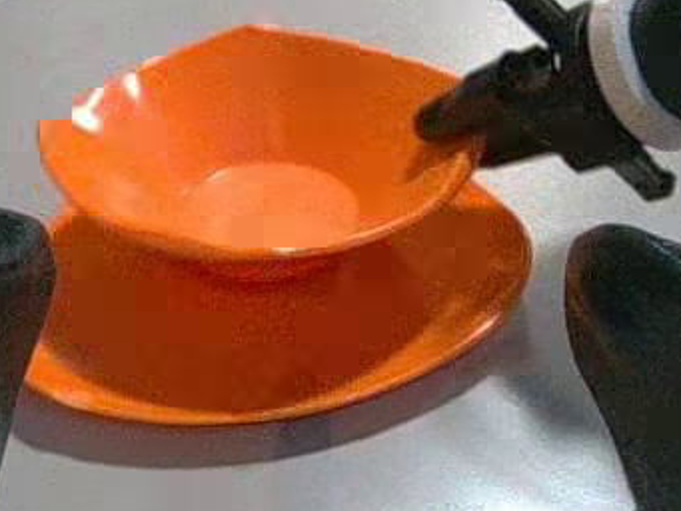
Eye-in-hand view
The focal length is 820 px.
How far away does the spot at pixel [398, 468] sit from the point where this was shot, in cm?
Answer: About 27cm
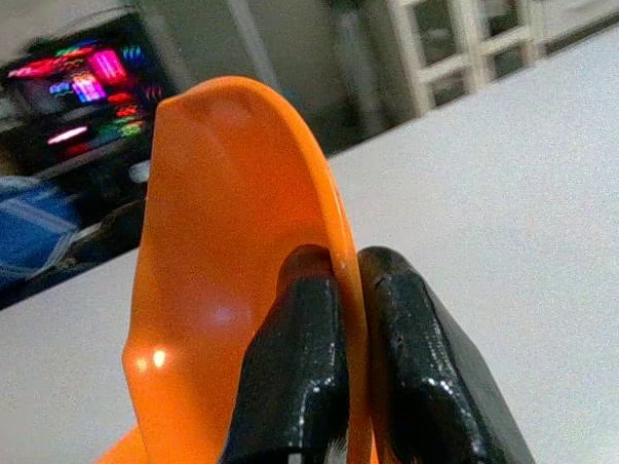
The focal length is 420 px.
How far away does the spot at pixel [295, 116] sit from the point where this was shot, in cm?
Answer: About 10cm
